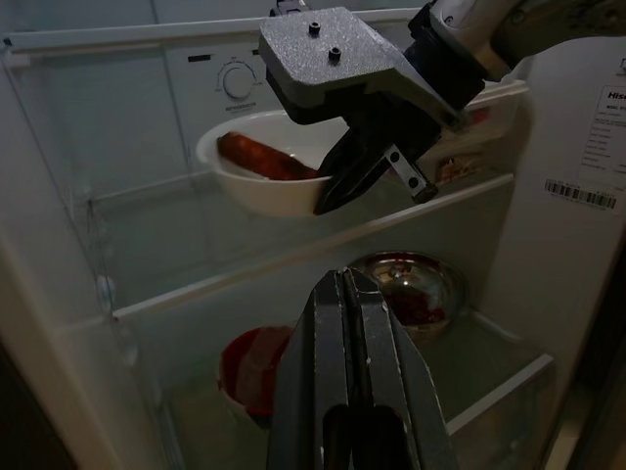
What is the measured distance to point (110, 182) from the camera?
1.425ft

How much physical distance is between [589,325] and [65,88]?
577mm

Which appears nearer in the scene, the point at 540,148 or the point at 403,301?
the point at 540,148

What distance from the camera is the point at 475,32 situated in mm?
207

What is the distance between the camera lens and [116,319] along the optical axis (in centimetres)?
26.1

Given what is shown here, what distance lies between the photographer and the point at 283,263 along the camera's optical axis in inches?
11.33

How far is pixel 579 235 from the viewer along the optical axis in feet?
1.29

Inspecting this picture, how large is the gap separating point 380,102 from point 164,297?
189 mm

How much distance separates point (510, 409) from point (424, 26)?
41.1 cm

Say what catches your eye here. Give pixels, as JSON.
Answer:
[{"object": "bowl", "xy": [259, 180]}]

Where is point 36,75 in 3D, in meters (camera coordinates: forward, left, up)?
(0.366, 0.260, 0.145)

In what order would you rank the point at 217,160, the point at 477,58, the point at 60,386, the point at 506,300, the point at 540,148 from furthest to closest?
the point at 506,300 > the point at 540,148 > the point at 217,160 > the point at 477,58 > the point at 60,386

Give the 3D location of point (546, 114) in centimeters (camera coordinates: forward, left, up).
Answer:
(38.7, -22.0, 11.5)

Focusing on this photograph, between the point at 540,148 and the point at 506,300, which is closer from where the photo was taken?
the point at 540,148

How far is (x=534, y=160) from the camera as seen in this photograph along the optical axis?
40.8 cm

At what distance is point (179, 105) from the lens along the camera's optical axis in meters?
0.44

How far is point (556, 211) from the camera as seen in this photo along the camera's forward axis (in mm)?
406

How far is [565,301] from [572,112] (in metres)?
0.20
